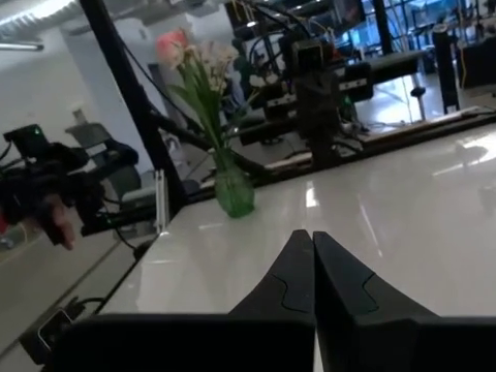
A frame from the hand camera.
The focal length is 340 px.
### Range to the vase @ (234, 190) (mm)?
620mm

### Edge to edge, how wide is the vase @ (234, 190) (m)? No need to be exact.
0.07m

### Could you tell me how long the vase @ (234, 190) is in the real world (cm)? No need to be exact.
13cm

